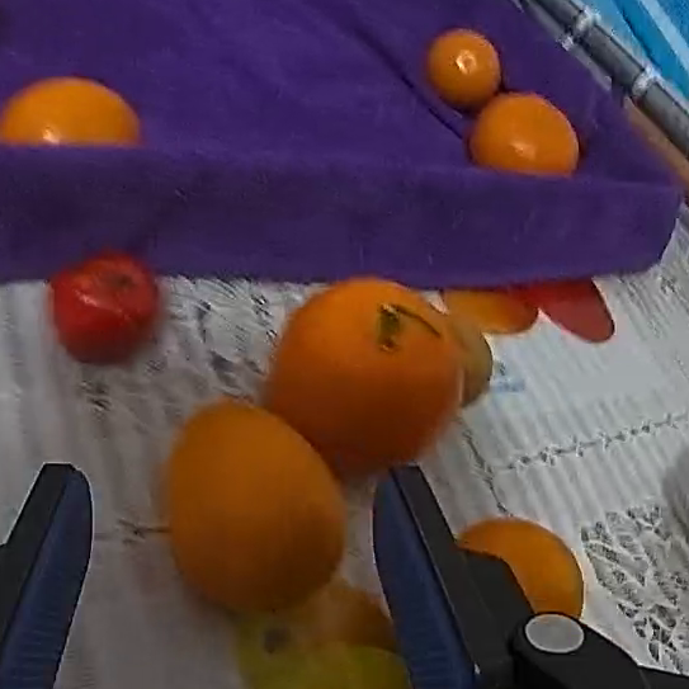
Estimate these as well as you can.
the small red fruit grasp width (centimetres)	2.3
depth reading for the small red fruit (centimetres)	15.6
